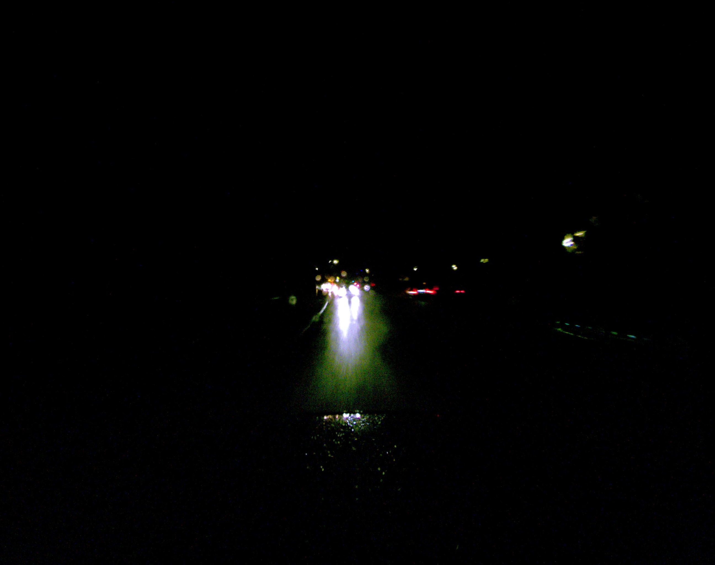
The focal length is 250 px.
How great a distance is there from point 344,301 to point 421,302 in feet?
22.2

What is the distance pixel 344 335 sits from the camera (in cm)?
811

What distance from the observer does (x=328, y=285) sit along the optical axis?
69957 mm

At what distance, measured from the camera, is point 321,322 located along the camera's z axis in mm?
11121

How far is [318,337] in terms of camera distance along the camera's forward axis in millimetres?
8041

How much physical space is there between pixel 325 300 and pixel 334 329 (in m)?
13.0

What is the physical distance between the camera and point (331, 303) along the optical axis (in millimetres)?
21017

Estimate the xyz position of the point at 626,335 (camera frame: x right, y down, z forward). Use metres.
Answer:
(7.57, 1.42, 7.11)

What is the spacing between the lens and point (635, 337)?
6.78m

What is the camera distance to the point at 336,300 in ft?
78.1

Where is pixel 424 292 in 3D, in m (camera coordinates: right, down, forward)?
(4.73, 0.54, 18.09)

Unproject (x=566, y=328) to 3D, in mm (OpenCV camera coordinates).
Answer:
(6751, 1419, 8153)

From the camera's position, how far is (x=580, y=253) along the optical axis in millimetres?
36987

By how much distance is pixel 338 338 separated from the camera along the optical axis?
7.75m
